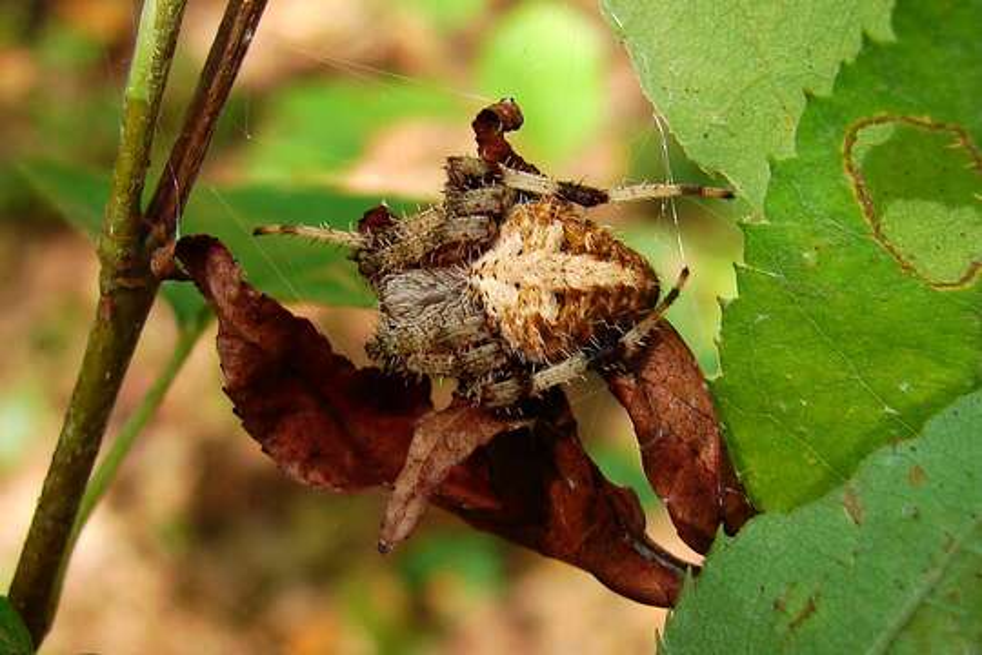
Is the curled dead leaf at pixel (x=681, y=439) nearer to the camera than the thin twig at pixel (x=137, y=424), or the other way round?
The curled dead leaf

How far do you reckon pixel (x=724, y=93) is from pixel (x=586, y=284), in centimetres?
~1.3 centimetres

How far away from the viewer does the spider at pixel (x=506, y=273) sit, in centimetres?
~10.3 centimetres

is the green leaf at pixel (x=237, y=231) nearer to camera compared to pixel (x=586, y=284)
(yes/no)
No

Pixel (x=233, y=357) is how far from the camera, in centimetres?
~9.5 centimetres

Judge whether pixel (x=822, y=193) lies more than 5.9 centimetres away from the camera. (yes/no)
Yes

